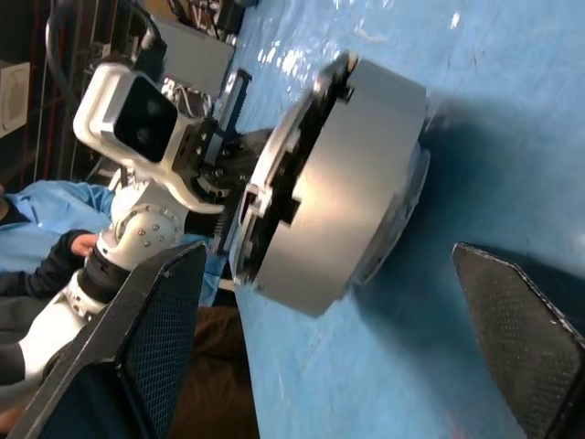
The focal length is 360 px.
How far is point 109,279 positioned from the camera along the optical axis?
291 millimetres

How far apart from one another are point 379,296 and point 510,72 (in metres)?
0.09

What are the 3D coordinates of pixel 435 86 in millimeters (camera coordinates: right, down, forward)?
(57, -53, 141)

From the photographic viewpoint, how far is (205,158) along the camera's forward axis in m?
0.21

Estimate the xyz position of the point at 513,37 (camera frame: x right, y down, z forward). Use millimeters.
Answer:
(68, -56, 110)

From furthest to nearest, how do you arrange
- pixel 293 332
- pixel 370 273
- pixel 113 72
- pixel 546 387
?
pixel 293 332
pixel 113 72
pixel 370 273
pixel 546 387

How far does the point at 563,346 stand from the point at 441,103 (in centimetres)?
9.9

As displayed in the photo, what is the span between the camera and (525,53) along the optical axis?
10.5 cm

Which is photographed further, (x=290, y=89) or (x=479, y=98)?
(x=290, y=89)

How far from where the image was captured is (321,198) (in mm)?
98

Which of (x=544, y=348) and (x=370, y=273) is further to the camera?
(x=370, y=273)

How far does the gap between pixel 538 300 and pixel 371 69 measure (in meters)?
0.08

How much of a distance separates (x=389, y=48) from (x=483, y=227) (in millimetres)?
123

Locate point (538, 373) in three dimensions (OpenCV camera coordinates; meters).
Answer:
(0.046, 0.028, 0.067)

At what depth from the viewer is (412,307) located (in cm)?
12.3

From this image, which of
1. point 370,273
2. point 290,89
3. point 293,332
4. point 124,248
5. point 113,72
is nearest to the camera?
point 370,273

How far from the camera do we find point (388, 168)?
97mm

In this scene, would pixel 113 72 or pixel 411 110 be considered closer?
pixel 411 110

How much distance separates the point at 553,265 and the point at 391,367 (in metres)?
0.06

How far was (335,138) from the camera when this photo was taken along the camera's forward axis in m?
0.10

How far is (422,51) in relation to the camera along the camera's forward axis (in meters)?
0.16

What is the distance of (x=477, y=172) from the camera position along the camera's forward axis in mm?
111

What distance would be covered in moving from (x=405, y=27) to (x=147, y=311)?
0.18m
